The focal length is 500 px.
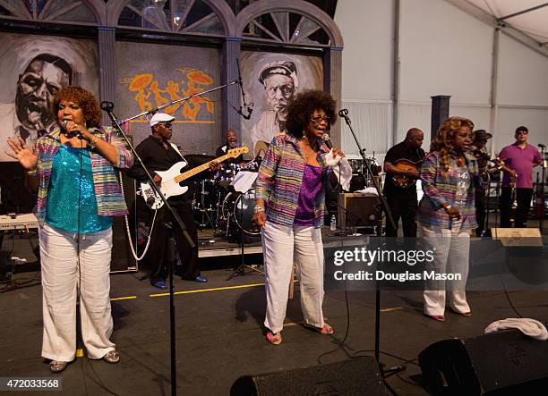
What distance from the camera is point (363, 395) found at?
2.51m

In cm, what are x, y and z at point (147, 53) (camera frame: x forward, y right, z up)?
(1070, -274, 313)

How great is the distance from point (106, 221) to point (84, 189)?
0.95ft

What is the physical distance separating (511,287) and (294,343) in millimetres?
3411

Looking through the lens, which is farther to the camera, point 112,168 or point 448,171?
point 448,171

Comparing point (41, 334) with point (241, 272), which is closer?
point (41, 334)

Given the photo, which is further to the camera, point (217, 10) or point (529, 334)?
point (217, 10)

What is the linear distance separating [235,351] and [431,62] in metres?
15.6

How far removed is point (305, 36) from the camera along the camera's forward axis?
11.7 m

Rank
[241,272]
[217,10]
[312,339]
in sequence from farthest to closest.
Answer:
[217,10] > [241,272] > [312,339]

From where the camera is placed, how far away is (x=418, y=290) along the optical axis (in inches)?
234

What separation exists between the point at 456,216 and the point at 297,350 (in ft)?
6.30

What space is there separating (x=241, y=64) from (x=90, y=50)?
3284mm

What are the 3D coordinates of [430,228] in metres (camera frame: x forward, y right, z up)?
(4.79, 1.51, -0.29)

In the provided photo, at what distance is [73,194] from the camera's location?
355cm

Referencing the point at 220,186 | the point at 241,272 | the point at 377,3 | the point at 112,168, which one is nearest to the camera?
the point at 112,168

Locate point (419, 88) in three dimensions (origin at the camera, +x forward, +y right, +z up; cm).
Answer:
(1722, 506, 383)

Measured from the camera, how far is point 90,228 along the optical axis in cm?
360

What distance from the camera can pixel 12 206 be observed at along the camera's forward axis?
9.16 m

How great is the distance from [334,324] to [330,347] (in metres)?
0.64

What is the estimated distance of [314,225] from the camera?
14.0ft

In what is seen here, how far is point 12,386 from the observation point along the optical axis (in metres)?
3.44

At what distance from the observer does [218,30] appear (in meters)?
10.9
